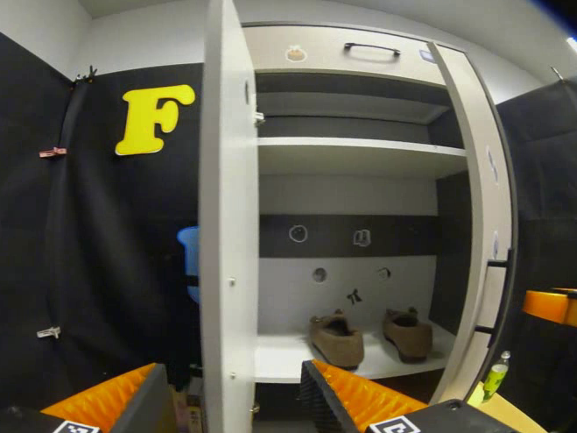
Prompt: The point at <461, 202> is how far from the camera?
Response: 590 mm

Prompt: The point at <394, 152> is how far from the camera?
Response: 507 mm

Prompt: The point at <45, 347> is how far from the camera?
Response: 578 mm

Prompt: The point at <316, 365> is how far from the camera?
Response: 136 mm

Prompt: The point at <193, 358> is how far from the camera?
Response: 885 mm

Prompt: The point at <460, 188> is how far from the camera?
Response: 597 mm

